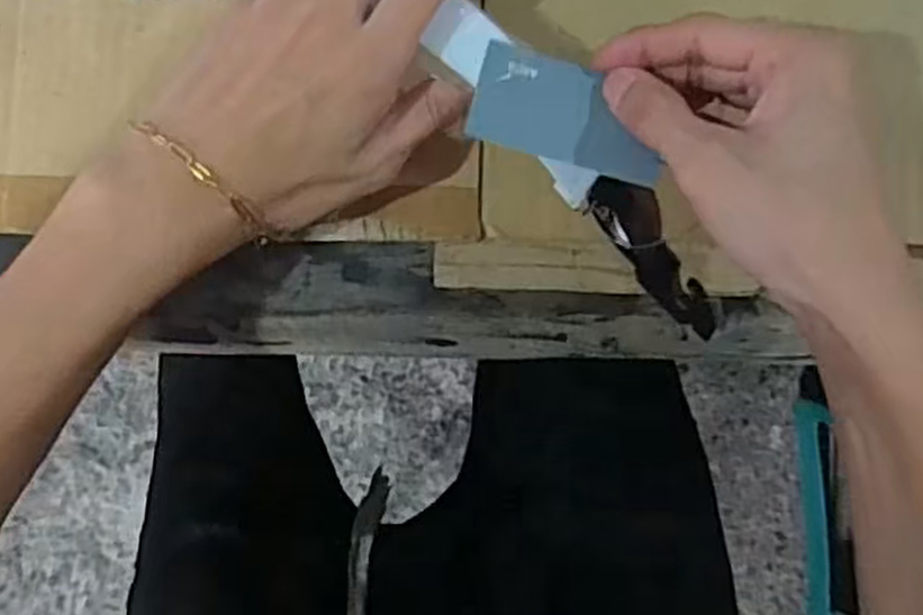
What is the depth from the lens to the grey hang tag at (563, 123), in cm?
32.9
